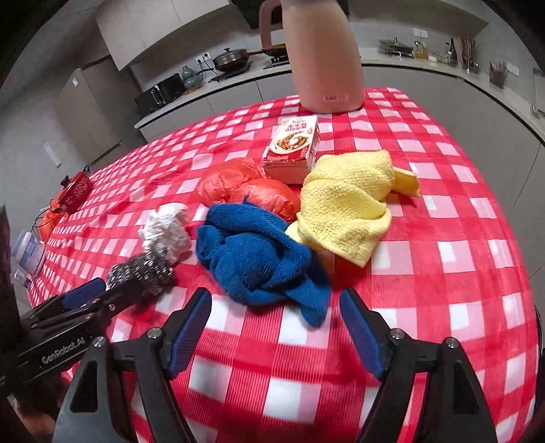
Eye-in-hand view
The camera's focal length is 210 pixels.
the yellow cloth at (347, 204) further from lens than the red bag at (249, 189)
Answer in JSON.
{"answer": false}
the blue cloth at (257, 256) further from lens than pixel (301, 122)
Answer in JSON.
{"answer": false}
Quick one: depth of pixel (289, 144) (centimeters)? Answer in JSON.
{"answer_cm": 22.0}
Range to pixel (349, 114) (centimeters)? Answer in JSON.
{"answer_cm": 29.8}
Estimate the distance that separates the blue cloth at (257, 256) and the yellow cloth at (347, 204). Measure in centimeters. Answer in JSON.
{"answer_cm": 7.1}
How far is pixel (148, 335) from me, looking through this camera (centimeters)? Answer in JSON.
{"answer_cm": 7.0}
